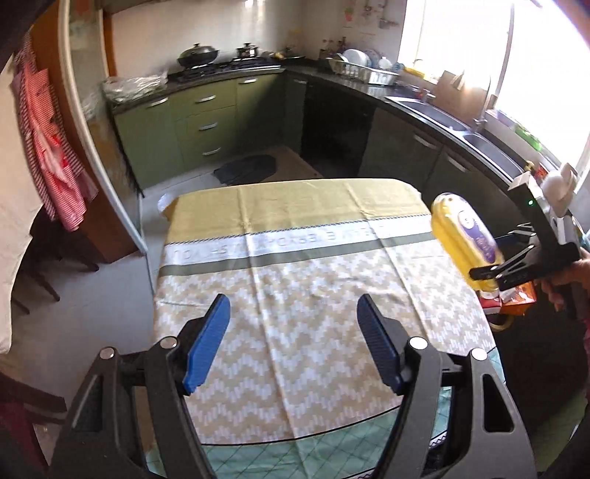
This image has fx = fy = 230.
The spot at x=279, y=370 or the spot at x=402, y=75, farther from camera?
spot at x=402, y=75
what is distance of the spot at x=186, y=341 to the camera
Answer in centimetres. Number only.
7.8
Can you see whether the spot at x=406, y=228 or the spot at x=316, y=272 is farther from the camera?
spot at x=406, y=228
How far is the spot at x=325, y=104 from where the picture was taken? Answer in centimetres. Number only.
116.8
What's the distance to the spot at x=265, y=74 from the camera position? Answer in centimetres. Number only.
127.4
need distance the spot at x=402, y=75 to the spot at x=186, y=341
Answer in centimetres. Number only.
169.4
